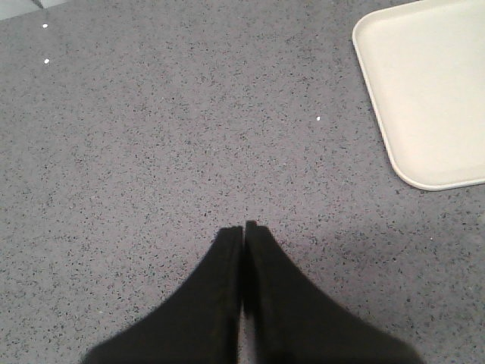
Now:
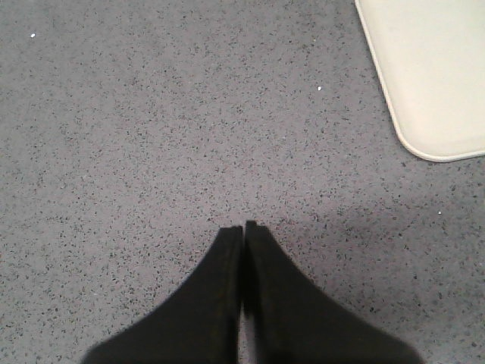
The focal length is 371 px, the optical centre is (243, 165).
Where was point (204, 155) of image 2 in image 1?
[209, 179]
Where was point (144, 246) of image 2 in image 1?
[149, 265]
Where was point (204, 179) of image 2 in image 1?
[209, 202]
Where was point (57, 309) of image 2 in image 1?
[63, 327]
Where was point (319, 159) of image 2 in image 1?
[318, 185]
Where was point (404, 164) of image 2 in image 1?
[398, 192]
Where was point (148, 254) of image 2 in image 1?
[153, 274]
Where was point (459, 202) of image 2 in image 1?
[449, 228]
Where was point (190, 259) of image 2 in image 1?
hidden
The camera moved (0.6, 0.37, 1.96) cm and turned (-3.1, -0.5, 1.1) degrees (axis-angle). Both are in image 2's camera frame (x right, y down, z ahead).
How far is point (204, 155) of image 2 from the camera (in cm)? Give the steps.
Same point in image 1: (209, 179)
Lens distortion: small
Without the rotation = (209, 179) rotated by (3.1, 0.5, -1.1) degrees = (212, 160)
Shift in x = 212 − 204 = 8 px, too small to triangulate
Depth ≈ 37.0 cm
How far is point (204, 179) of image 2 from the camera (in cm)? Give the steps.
Same point in image 1: (209, 202)
Lens distortion: small
Without the rotation = (209, 202) rotated by (3.1, 0.5, -1.1) degrees = (213, 182)
Shift in x = 213 − 204 = 9 px, too small to triangulate
Depth ≈ 36.0 cm
